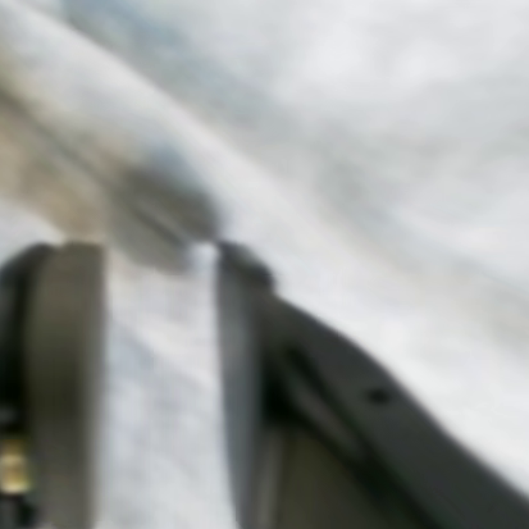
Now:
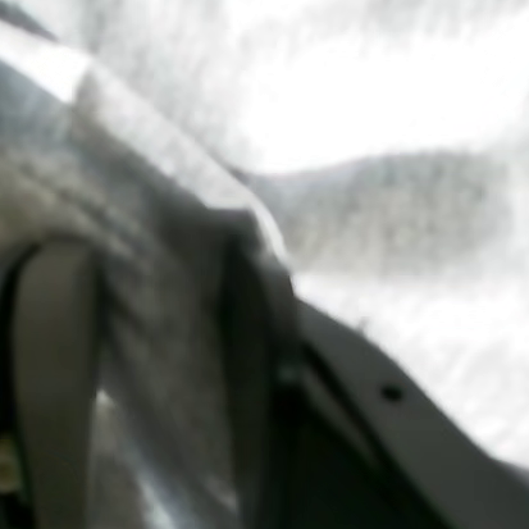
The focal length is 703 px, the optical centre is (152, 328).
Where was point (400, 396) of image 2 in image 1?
on the gripper
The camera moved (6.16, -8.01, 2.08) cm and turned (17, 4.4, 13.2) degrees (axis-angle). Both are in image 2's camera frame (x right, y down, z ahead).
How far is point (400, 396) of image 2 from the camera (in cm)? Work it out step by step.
Same point in image 1: it moves with the camera, so can't triangulate
Depth by eye ~ 8.0 cm
